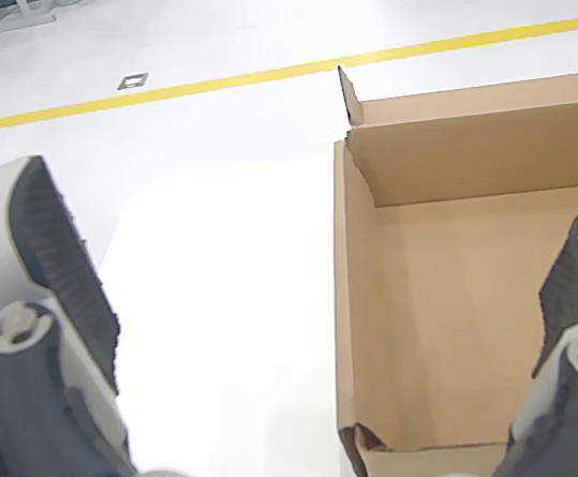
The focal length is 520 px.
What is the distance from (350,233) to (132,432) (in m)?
0.172

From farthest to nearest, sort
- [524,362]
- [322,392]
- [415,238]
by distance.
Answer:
1. [415,238]
2. [322,392]
3. [524,362]

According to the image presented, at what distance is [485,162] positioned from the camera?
14.50 inches

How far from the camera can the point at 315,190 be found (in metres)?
0.437

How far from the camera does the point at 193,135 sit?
1899mm

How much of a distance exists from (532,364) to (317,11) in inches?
96.61

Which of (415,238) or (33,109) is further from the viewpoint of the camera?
(33,109)

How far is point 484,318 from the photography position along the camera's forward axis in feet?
1.009

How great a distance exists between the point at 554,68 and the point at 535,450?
2.030m

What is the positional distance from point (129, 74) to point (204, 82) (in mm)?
430

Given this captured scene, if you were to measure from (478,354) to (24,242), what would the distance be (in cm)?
26.0

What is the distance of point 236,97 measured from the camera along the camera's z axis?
6.633 feet

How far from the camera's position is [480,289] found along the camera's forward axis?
0.322 metres

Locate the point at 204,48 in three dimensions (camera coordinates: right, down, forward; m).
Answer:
(-0.406, -0.903, 2.382)

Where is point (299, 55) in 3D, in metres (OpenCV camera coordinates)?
(0.046, -0.796, 2.168)

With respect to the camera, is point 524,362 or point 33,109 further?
point 33,109

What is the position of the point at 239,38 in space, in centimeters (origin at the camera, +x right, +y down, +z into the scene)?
(-23.8, -96.1, 239.2)

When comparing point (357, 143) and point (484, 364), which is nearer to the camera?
point (484, 364)

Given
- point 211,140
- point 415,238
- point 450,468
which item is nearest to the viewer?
point 450,468

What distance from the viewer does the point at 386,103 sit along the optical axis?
60.7 centimetres

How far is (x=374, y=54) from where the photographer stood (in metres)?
2.048

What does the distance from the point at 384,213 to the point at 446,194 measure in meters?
0.049

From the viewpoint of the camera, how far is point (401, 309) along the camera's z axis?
0.326 metres
